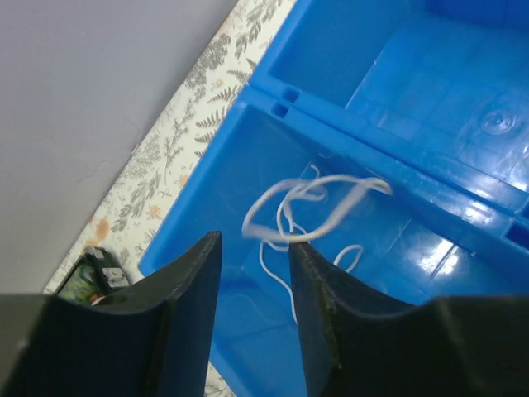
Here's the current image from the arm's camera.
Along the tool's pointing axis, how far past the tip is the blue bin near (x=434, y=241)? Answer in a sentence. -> For the fingertips to be even with the blue bin near (x=434, y=241), the arm must advance 4.7 centimetres.
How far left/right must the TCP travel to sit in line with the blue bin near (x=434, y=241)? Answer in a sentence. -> Relative to the jaws, the side-to-side position of the blue bin near (x=434, y=241) is 13.0 centimetres to the right.
